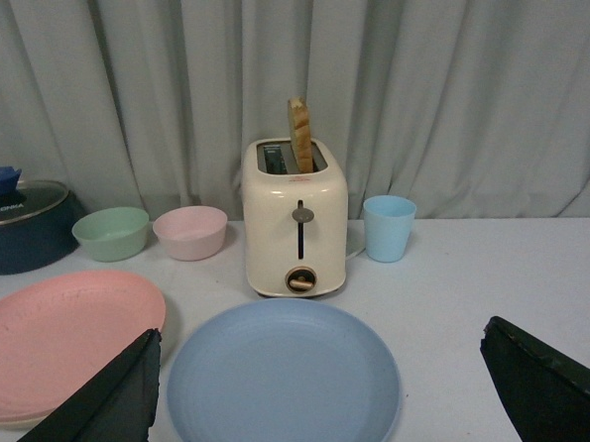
The light blue plate at (283, 387) lies ahead of the gripper tips, along the gripper axis, by 7.7 inches.
For the jaws to point directly at the light blue plate at (283, 387), the camera frame direction is down.
